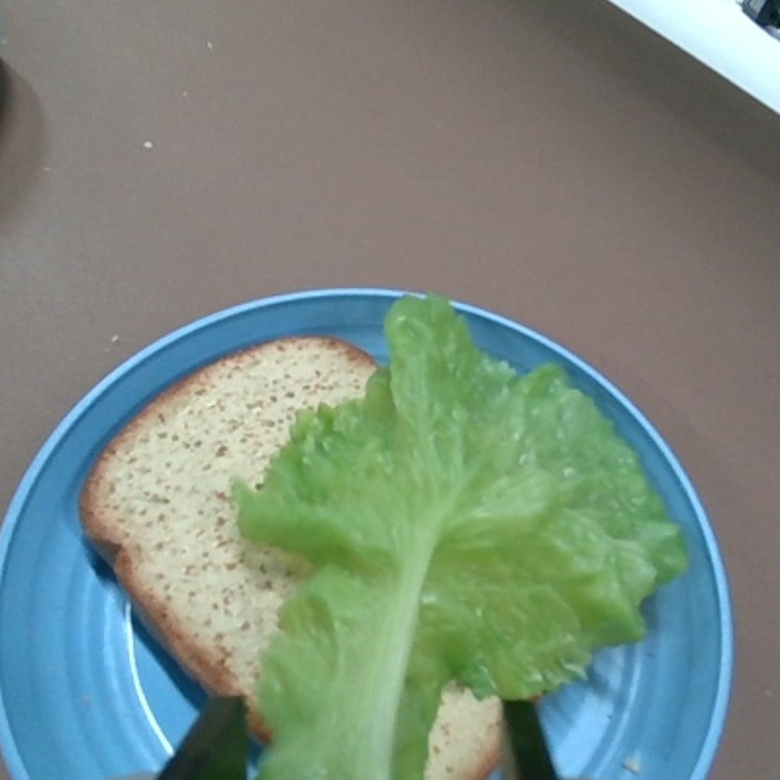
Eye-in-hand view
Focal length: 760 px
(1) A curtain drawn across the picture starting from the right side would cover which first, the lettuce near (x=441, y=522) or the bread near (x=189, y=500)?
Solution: the lettuce
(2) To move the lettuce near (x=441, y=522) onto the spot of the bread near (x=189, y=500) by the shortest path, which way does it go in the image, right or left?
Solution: left
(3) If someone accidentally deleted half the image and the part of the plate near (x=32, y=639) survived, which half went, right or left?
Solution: right
